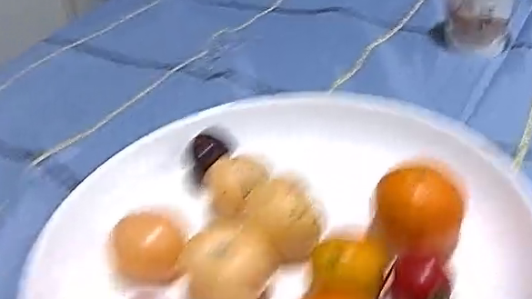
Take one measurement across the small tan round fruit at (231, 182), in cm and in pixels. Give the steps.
Actual span: about 3.4 cm
Edges: (212, 207), (251, 157)
Apparent span = sqrt((251 - 212)^2 + (207 - 157)^2) = 63 px
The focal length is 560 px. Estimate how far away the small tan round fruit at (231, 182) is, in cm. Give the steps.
Distance from the camera = focal length * actual span / apparent span = 560 * 3.4 / 63 = 30.2 cm
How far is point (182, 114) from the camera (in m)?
0.426
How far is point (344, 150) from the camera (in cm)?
34.4
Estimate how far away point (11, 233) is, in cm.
32.4
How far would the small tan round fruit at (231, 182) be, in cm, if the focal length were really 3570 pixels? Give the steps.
Distance from the camera = focal length * actual span / apparent span = 3570 * 3.4 / 63 = 192.7 cm
